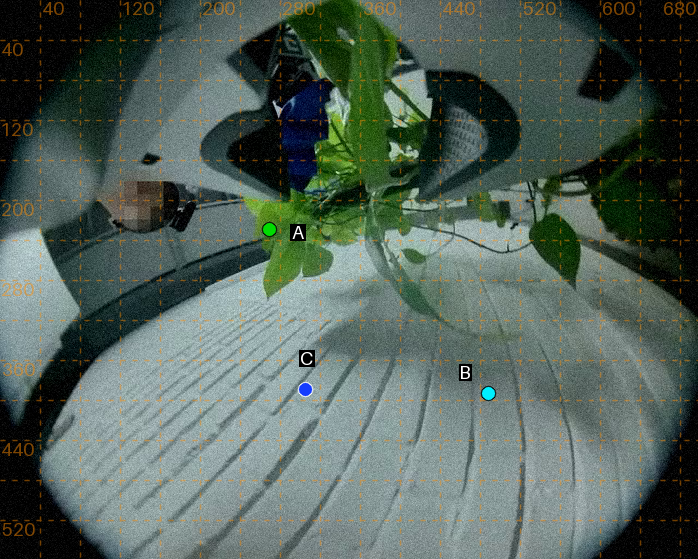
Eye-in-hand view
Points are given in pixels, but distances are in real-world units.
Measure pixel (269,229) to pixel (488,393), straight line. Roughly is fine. 19 inches
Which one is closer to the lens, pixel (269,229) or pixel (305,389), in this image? That would be pixel (305,389).
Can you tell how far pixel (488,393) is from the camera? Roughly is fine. The depth is 6 inches.
